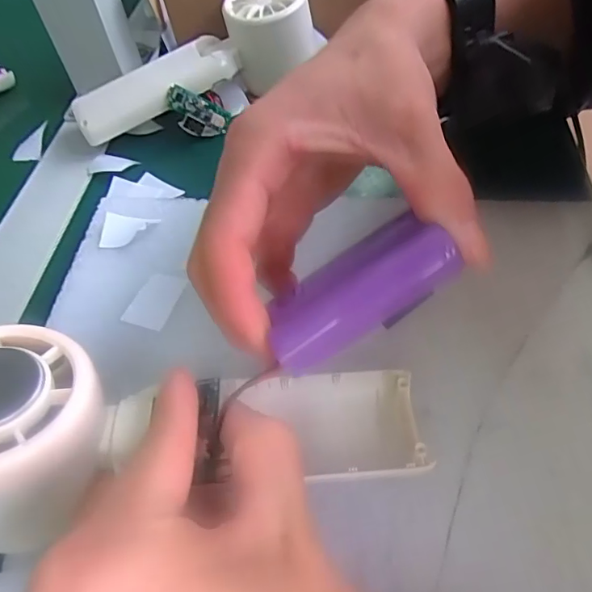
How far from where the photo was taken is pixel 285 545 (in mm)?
119

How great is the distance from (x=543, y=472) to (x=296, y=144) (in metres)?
0.146

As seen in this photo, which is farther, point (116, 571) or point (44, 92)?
point (44, 92)

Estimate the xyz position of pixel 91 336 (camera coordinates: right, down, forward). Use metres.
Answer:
(-0.092, 0.019, 0.231)

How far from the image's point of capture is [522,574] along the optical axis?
15.4 centimetres

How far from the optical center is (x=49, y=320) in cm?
24.1

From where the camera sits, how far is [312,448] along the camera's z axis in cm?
18.6

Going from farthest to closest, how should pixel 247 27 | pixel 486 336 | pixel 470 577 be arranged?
pixel 247 27
pixel 486 336
pixel 470 577

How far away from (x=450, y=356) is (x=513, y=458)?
4.5 cm

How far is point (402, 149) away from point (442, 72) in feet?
0.318

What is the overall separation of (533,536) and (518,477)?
0.020 meters

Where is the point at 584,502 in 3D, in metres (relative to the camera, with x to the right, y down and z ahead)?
(0.102, 0.073, 0.165)

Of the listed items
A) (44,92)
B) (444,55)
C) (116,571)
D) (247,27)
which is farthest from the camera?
(44,92)

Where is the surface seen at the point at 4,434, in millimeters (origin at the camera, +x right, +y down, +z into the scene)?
(-82, 39, 143)

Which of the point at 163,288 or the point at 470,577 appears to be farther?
the point at 163,288

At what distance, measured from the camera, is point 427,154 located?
0.157m

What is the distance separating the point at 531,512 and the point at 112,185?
10.85 inches

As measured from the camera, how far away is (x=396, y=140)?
0.527 feet

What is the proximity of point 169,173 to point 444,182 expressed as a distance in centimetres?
20.8

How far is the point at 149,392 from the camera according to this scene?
0.178 m

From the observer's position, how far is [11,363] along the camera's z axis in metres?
0.160

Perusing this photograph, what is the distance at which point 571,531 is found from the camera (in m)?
0.161

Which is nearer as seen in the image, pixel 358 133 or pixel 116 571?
pixel 116 571
